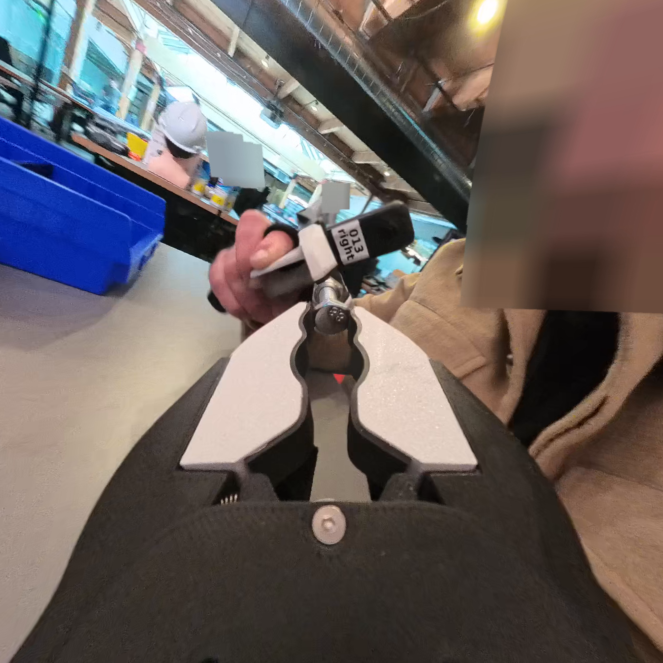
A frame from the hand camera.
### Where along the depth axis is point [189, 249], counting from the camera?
around 203.8 centimeters

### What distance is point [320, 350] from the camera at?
around 41.4 centimeters

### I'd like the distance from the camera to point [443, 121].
around 381.3 centimeters

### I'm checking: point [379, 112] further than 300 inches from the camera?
nope

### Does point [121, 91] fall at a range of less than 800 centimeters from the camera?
yep

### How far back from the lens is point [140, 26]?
around 485.5 centimeters

